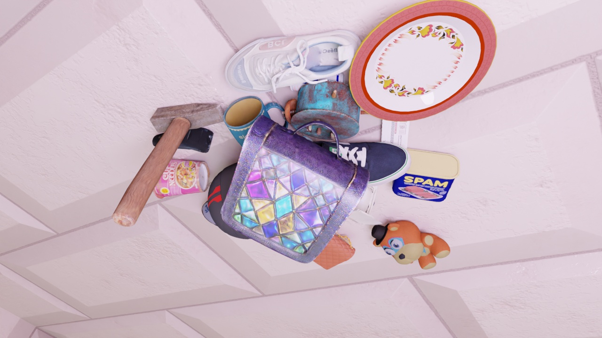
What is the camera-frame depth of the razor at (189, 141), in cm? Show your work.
Opposite edges: (153, 137), (210, 145)
Actual size parallel to the image plane ≈ 12.6 cm
Apparent size = √((210 - 153)² + (145 - 137)²) = 58 px
Focal length ≈ 430 px
Distance = focal length · actual size / apparent size = 430 · 12.6 / 58 = 93.4 cm
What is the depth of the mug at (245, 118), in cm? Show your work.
Opposite edges: (234, 138), (277, 103)
Actual size parallel to the image plane ≈ 10.9 cm
Apparent size = √((277 - 234)² + (138 - 103)²) = 55 px
Distance = focal length · actual size / apparent size = 430 · 10.9 / 55 = 85.2 cm
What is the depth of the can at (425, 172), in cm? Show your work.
Opposite edges: (392, 182), (448, 191)
Actual size parallel to the image plane ≈ 11.1 cm
Apparent size = √((448 - 392)² + (191 - 182)²) = 57 px
Distance = focal length · actual size / apparent size = 430 · 11.1 / 57 = 83.7 cm
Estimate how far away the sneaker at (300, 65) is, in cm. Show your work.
Opposite edges: (225, 69), (354, 55)
Actual size parallel to the image plane ≈ 21.0 cm
Apparent size = √((354 - 225)² + (69 - 55)²) = 130 px
Distance = focal length · actual size / apparent size = 430 · 21.0 / 130 = 69.5 cm
